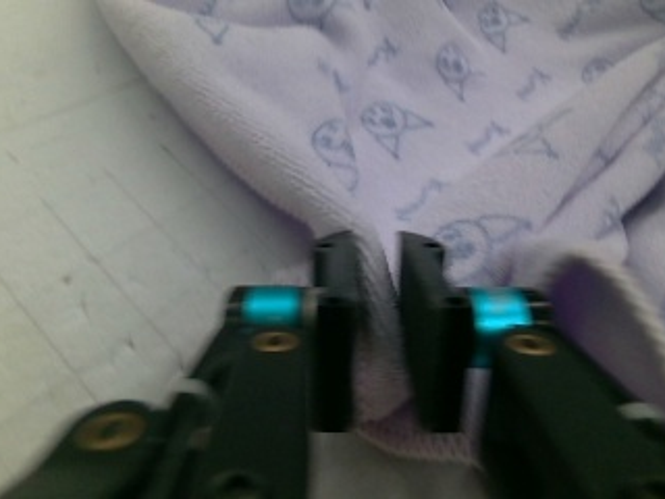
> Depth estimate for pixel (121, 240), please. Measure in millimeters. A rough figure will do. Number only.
127
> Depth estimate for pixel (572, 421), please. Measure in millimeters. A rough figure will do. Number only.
53
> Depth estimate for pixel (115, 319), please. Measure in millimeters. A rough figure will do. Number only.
115
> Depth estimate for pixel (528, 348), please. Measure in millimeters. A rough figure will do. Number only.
70
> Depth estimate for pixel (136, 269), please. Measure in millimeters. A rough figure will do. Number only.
123
